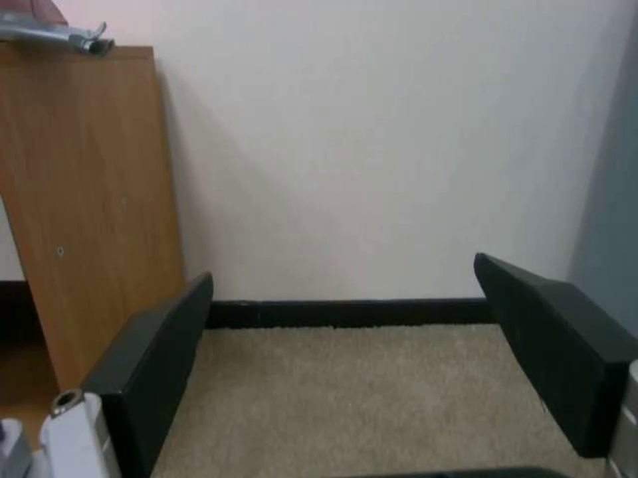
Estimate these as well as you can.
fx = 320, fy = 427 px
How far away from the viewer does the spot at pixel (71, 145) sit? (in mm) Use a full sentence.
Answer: Relative to the camera, the spot at pixel (71, 145) sits at a depth of 357 mm.
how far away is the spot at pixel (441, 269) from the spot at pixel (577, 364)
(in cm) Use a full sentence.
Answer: The direct distance between the spot at pixel (577, 364) and the spot at pixel (441, 269) works out to 64.8 cm.
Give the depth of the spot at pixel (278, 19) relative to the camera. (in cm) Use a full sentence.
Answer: The z-distance from the camera to the spot at pixel (278, 19) is 54.1 cm.
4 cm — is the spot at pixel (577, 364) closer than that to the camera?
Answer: no
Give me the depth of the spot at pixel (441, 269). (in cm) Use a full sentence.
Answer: Relative to the camera, the spot at pixel (441, 269) sits at a depth of 69.1 cm.
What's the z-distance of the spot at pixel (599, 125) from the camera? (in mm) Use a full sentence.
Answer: The camera sees the spot at pixel (599, 125) at a depth of 601 mm.
